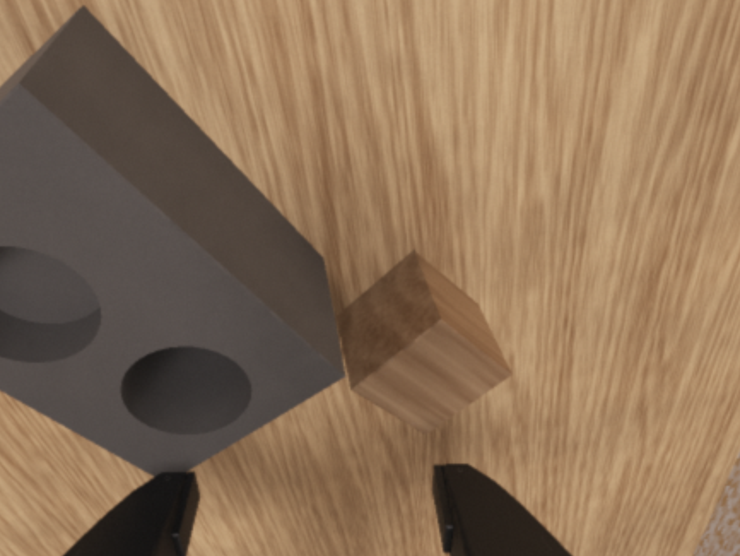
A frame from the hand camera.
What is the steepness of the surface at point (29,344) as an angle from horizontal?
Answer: 90°.
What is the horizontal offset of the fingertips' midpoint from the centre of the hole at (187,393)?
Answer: 0.04 m.
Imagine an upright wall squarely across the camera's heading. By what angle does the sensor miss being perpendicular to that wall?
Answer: 38°.
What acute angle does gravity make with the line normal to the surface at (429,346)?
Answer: 0°.
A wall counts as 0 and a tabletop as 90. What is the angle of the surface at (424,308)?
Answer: 0°.
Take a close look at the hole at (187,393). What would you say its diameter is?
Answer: 0.03 m.
